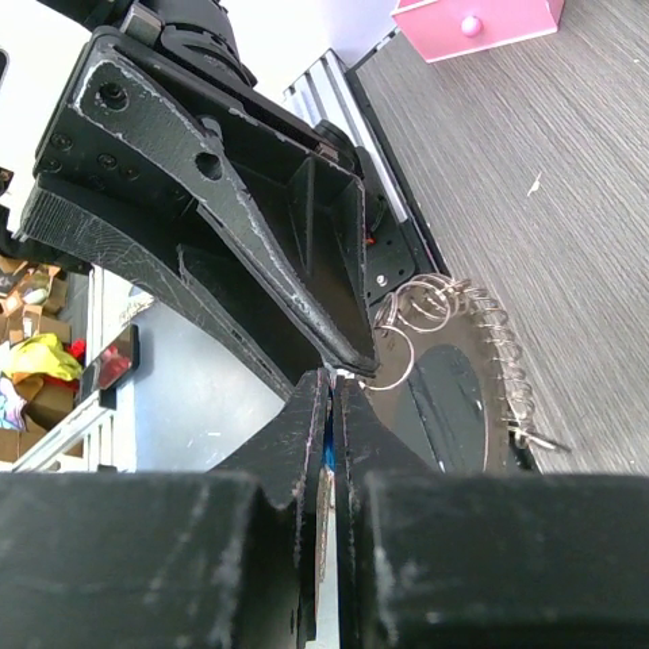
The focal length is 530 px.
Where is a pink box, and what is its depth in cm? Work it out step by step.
Pixel: (444, 27)
Endpoints: (402, 31), (556, 31)
Size in pixels = 556 − 402 = 154 px
Actual size ≈ 15.3 cm
Distance from the camera = focal length × actual size / size in pixels = 530 × 15.3 / 154 = 52.7 cm
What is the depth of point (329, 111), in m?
0.676
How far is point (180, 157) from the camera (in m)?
0.160
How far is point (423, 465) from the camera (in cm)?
8.4
